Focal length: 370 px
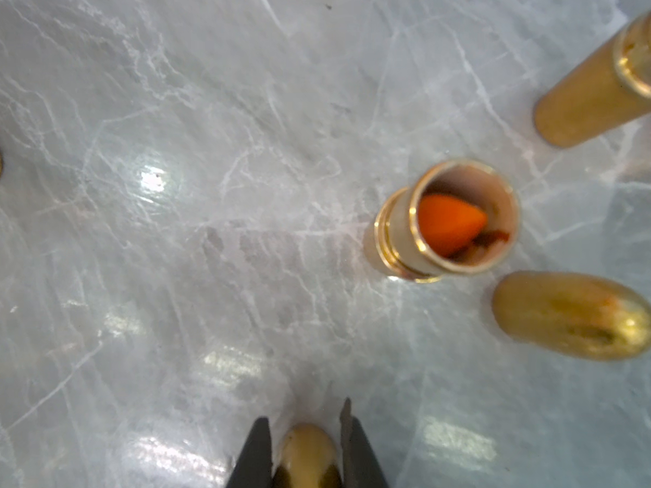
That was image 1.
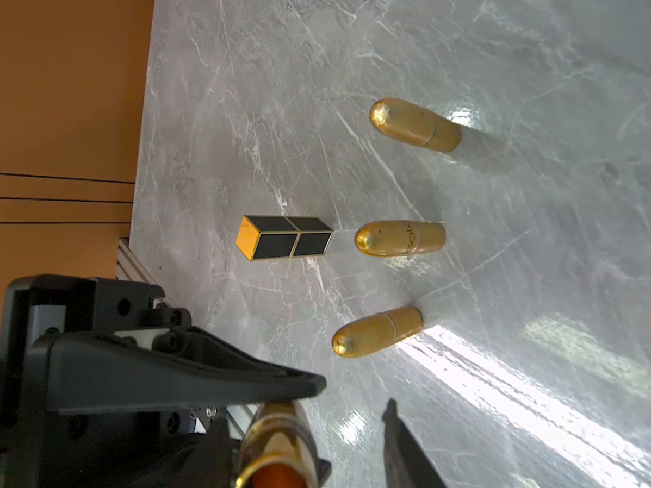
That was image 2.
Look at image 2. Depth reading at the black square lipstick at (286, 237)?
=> 26.2 centimeters.
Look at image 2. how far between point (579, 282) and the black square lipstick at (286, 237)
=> 17.2 centimeters.
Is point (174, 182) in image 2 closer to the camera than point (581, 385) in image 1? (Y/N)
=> N.
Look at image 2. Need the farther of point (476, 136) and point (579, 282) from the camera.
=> Point (476, 136).
